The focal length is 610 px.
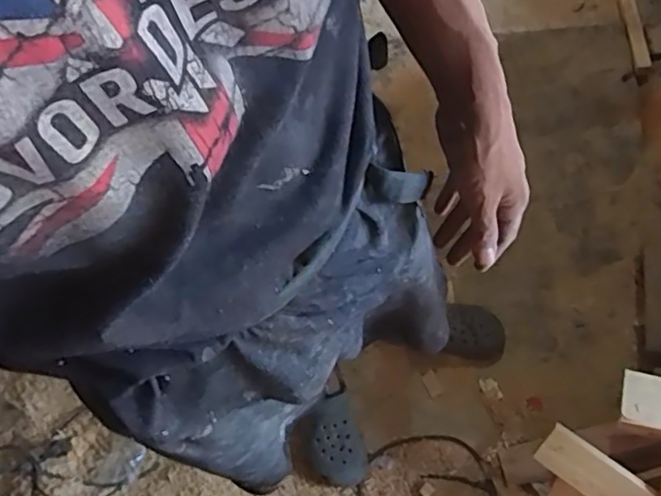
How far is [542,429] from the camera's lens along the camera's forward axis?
3.901 ft

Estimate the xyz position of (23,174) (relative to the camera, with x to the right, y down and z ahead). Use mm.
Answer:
(-94, -22, 207)

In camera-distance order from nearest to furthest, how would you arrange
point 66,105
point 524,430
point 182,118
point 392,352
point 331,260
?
point 66,105 → point 182,118 → point 331,260 → point 524,430 → point 392,352

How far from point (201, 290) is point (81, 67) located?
6.00 inches

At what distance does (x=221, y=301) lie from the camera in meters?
0.330

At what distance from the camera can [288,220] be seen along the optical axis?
34.0 centimetres

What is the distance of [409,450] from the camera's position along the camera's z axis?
1247 mm

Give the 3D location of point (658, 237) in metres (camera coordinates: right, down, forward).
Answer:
(0.732, -0.025, 1.290)

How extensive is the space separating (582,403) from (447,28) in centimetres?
96.7

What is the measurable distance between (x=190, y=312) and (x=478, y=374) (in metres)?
1.060

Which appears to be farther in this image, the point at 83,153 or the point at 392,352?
the point at 392,352

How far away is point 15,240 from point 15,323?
0.265 ft

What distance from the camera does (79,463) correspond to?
1.358 m

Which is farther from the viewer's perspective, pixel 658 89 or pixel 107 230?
pixel 658 89

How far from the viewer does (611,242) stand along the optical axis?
1.328 meters

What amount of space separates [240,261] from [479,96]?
0.231 meters

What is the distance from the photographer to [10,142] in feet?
0.633

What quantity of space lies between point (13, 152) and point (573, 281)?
129.2cm

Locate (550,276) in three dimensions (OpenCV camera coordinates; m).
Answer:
(0.499, 0.064, 1.335)

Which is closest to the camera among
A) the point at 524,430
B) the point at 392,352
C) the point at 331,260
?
the point at 331,260

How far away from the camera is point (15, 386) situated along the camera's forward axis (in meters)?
1.451

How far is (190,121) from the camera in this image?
0.747 ft

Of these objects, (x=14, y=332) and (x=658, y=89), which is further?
(x=658, y=89)
